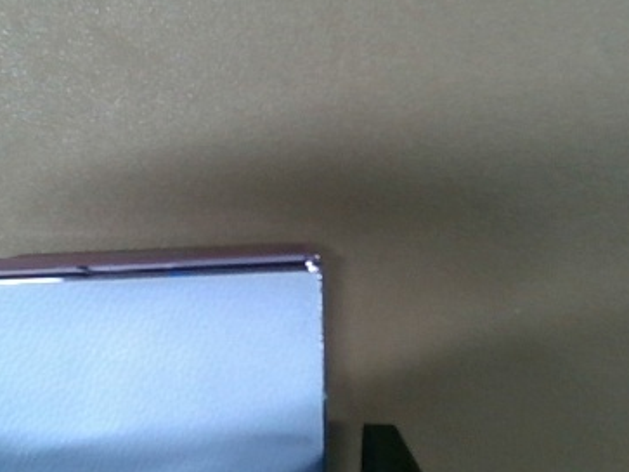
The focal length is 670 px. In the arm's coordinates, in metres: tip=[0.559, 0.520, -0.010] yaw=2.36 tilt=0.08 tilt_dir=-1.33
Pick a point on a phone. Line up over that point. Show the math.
Phone: at (148, 384)
Going straight down, the gripper lands at: (171, 441)
Gap right in the picture ≈ -0.001 m
Gap up in the picture ≈ 0.023 m
Picture right, in the arm's axes = (cos(yaw), sin(yaw)) = (cos(2.36), sin(2.36)) = (-0.710, 0.704)
Picture up, in the arm's axes = (-sin(yaw), cos(yaw)) = (-0.704, -0.710)
Move = gap right × picture right + gap up × picture up = -0.001 × (-0.710, 0.704) + 0.023 × (-0.704, -0.710) = (-0.015, -0.017) m
New position = tip + move = (0.559, 0.520) + (-0.015, -0.017) = (0.544, 0.503) m
Distance to move = √((-0.015)² + (-0.017)²) = 0.023 m
Lined up before moving (within 0.02 m)? 0.023 ≥ 0.02, so no
